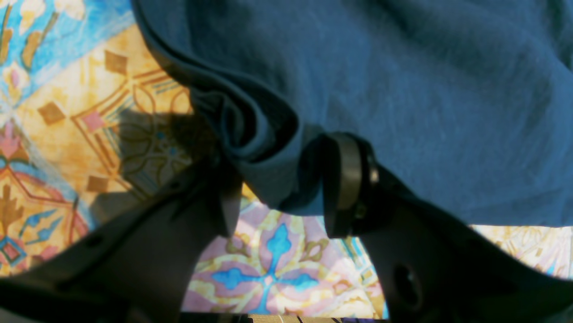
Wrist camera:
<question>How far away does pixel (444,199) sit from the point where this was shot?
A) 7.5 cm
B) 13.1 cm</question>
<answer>B</answer>
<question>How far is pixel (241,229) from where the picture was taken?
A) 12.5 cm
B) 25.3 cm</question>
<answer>A</answer>
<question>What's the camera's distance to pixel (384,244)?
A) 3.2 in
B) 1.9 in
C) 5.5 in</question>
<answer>A</answer>
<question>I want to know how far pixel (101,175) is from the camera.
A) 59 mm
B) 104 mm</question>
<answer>B</answer>
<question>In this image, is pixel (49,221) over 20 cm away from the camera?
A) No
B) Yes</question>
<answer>A</answer>
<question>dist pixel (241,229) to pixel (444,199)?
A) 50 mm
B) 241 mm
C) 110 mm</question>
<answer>C</answer>
